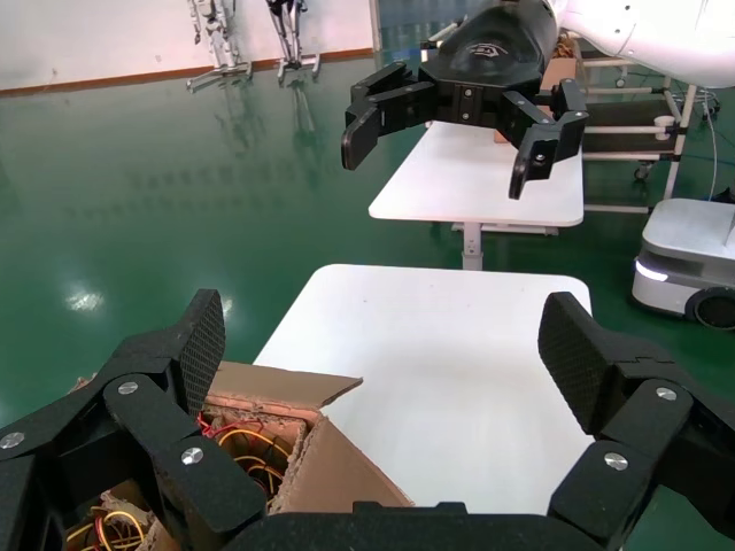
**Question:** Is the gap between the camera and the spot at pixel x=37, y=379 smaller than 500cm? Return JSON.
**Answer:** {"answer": true}

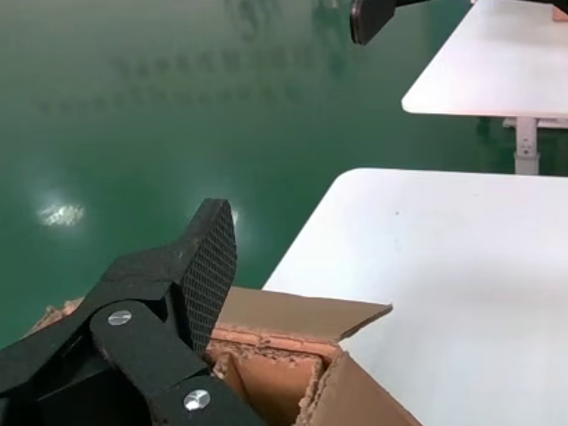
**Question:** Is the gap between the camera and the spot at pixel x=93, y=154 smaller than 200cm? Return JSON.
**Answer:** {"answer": false}

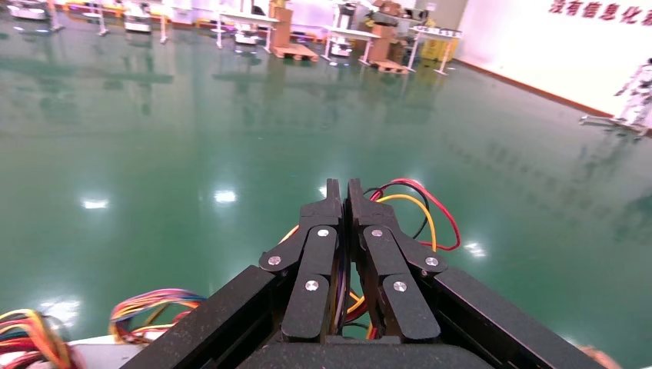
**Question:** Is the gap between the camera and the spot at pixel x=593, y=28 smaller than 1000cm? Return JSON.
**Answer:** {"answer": true}

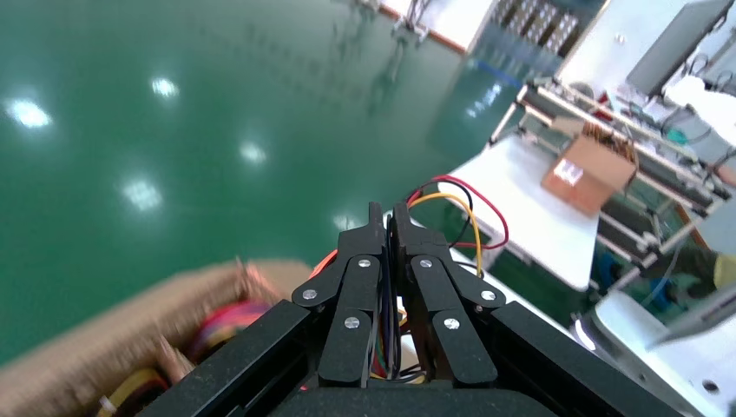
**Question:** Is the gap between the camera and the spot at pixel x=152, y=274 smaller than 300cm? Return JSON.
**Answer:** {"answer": true}

